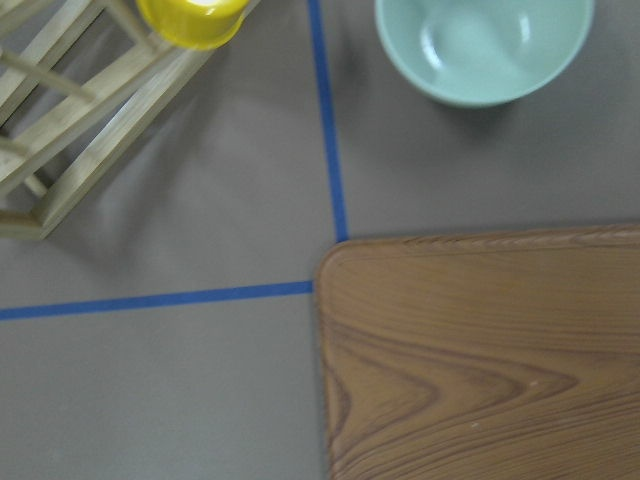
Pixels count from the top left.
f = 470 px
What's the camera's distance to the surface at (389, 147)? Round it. 14 inches
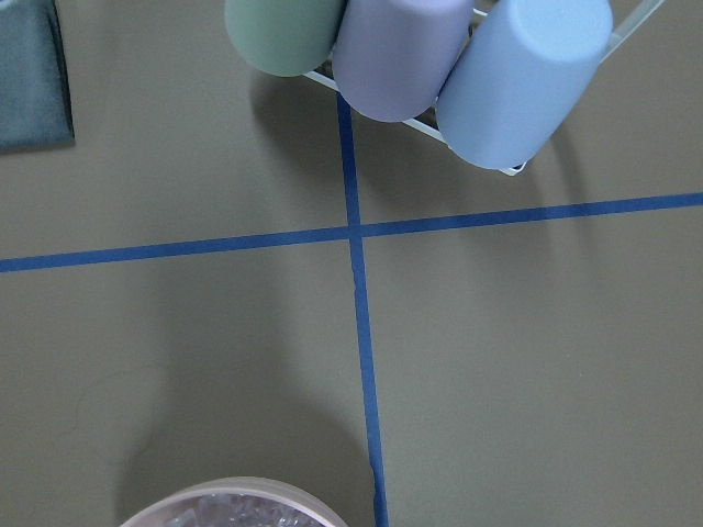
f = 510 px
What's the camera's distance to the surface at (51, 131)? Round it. 16 inches
